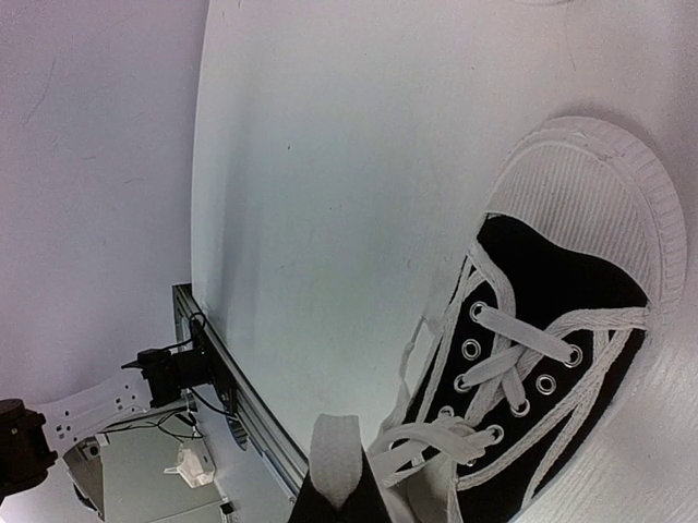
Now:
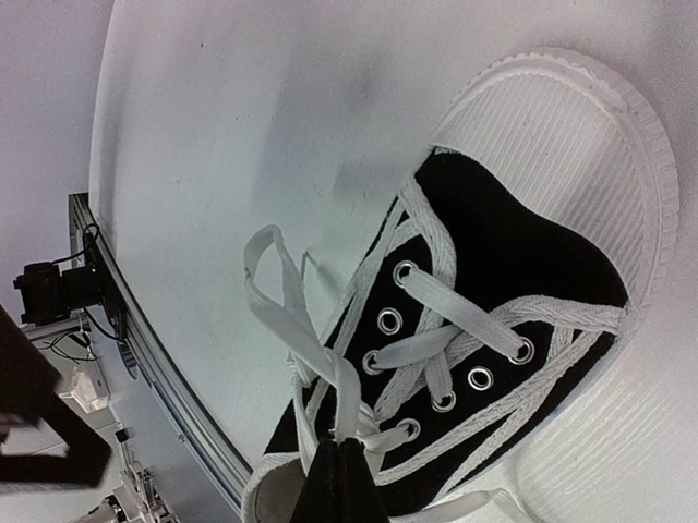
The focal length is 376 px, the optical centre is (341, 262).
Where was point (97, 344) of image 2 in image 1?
[204, 423]
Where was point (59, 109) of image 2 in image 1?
[158, 209]
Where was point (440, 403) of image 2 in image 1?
[517, 410]
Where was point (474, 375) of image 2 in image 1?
[541, 382]
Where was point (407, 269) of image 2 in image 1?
[479, 308]
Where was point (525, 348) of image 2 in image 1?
[575, 353]
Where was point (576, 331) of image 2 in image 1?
[610, 332]
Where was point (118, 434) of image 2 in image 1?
[223, 506]
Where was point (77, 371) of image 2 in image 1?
[183, 448]
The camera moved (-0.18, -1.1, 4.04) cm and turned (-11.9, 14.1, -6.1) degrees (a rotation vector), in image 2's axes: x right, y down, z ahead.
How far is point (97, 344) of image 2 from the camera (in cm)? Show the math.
Match in image 1: (204, 423)
Lens distortion: too large to triangulate
Depth by eye ≈ 69.5 cm
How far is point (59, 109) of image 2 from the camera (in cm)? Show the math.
Match in image 1: (158, 209)
Lens distortion: too large to triangulate
Depth by eye ≈ 44.2 cm
